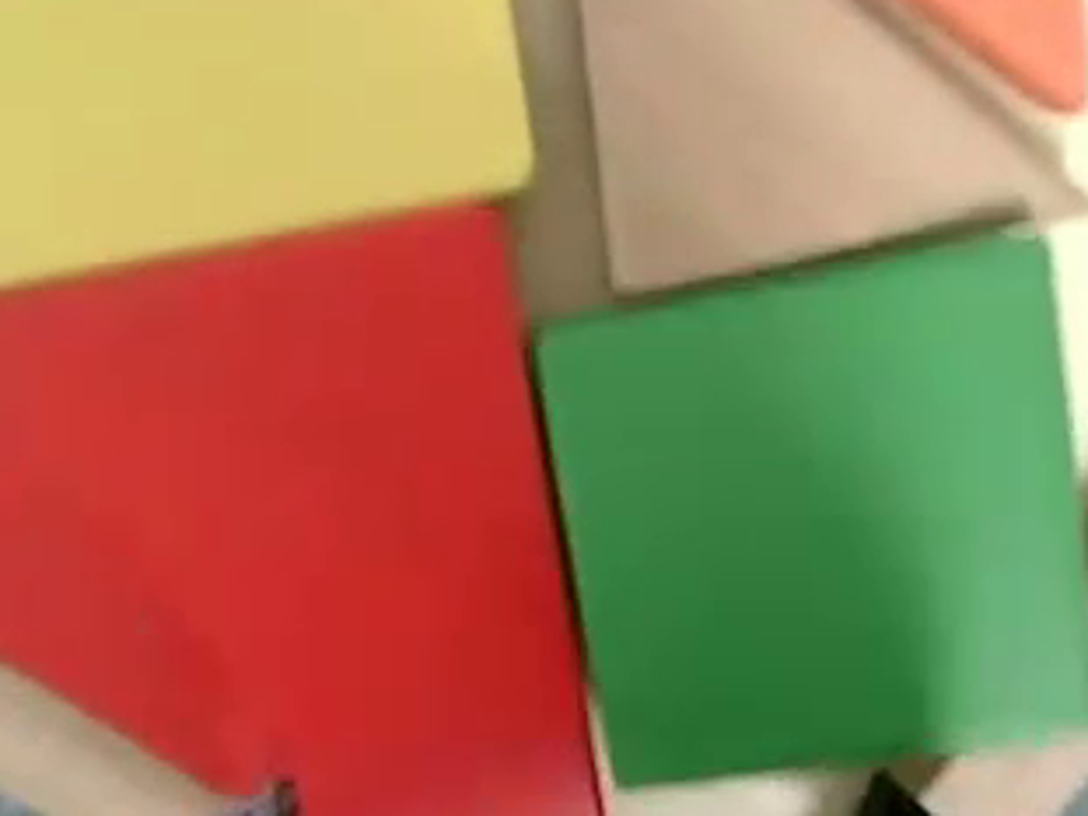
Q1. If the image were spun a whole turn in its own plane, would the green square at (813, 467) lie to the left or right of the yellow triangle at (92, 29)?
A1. Right.

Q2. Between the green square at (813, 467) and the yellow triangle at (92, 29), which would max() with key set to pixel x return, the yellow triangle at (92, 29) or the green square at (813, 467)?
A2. The green square.

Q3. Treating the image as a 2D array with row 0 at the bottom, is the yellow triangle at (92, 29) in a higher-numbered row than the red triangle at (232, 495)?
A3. Yes.

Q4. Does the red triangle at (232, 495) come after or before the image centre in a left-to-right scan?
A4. Before.

